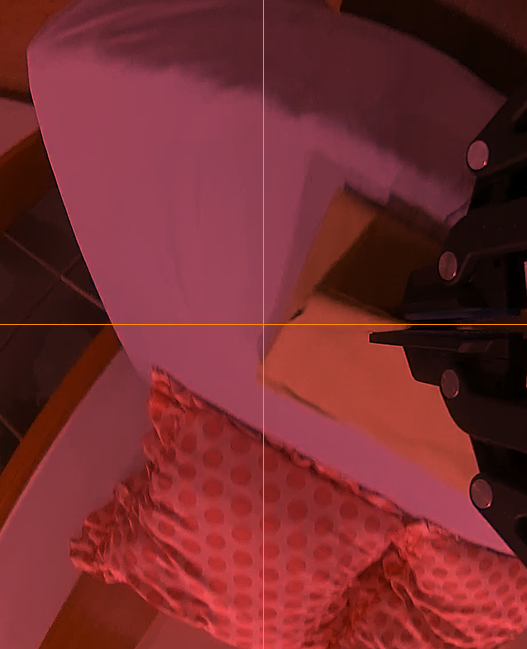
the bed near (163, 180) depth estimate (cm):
17
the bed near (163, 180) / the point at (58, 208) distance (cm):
147
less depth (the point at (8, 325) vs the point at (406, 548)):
point at (406, 548)
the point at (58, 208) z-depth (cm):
130
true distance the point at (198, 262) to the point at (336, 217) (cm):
11
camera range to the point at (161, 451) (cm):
51
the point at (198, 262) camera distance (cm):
22
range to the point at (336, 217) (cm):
13
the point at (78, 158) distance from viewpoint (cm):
20
